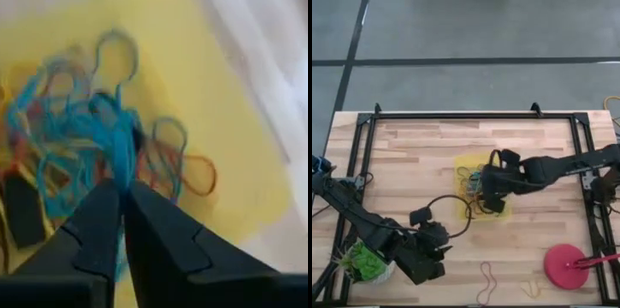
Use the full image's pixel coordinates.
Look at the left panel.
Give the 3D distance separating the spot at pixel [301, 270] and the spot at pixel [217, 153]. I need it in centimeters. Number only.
13.0

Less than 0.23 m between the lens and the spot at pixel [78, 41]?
no

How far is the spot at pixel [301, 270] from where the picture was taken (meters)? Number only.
0.363

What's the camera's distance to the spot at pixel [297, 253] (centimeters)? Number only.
35.0

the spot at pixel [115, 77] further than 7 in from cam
yes

